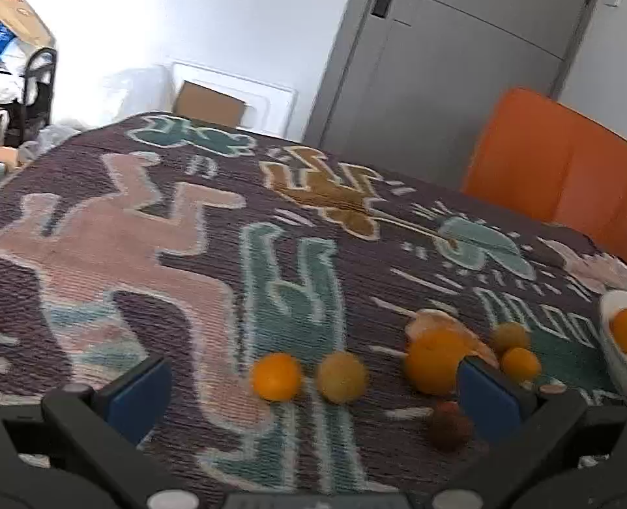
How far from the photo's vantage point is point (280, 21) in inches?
61.40

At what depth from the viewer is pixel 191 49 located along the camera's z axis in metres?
1.60

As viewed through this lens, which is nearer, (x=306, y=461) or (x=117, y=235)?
(x=306, y=461)

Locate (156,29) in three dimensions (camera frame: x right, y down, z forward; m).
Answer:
(-0.570, -0.810, 1.553)

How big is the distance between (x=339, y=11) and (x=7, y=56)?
118.3 cm

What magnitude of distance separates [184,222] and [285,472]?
207mm

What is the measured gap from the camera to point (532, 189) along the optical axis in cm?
84.0

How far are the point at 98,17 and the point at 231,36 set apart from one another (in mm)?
521

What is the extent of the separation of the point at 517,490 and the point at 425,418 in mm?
198

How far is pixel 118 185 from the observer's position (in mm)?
361

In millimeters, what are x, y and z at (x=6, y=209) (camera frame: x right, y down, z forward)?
(-212, -30, 287)

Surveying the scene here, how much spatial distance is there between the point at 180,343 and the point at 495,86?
1.76 meters

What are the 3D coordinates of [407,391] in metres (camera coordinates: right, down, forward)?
(0.054, 0.079, 0.267)

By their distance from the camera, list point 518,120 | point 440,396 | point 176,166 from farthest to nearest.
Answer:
point 518,120 → point 176,166 → point 440,396

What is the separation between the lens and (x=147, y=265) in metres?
0.28

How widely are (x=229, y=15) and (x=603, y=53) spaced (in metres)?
1.35

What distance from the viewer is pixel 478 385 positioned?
13.1cm

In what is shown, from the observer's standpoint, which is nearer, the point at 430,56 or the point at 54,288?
the point at 54,288

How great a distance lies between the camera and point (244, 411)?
221mm

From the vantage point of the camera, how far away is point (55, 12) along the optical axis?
148.2 cm

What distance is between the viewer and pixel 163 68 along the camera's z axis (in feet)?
4.98

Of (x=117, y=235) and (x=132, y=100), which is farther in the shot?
(x=132, y=100)

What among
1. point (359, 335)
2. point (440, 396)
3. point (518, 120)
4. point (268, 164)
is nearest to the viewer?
point (440, 396)
